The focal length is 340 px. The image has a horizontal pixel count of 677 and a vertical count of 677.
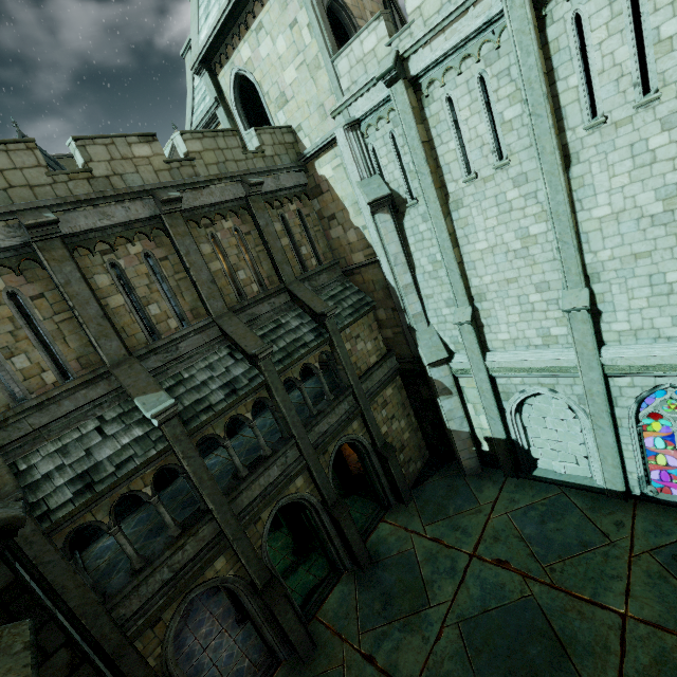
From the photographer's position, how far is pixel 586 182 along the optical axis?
8961 millimetres

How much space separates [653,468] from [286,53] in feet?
63.2

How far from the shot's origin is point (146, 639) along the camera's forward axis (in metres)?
8.16

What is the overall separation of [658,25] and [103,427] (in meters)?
15.5

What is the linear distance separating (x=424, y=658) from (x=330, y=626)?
3260 millimetres

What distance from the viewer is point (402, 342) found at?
15.3m

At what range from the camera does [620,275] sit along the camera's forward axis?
923 centimetres

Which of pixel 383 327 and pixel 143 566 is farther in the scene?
pixel 383 327

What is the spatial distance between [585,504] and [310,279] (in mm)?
12988

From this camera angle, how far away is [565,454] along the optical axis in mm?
12758

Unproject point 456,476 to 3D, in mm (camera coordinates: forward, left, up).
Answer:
(15141, -5276, -6175)

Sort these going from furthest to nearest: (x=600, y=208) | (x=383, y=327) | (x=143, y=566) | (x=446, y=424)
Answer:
1. (x=383, y=327)
2. (x=446, y=424)
3. (x=600, y=208)
4. (x=143, y=566)

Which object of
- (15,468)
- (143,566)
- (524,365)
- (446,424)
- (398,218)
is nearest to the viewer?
(15,468)

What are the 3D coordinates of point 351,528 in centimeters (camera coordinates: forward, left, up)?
(1228, -48, -689)

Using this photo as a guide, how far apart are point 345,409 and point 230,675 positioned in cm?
945

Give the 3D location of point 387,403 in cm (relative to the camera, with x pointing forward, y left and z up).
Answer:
(1489, -216, -286)

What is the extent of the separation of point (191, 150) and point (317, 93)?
5206mm

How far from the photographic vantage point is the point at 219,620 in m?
13.2

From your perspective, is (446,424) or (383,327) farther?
(383,327)

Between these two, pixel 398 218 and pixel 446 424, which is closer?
pixel 398 218

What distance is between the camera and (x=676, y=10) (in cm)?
694

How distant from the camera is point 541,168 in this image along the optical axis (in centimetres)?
902

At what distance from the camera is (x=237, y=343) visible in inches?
416
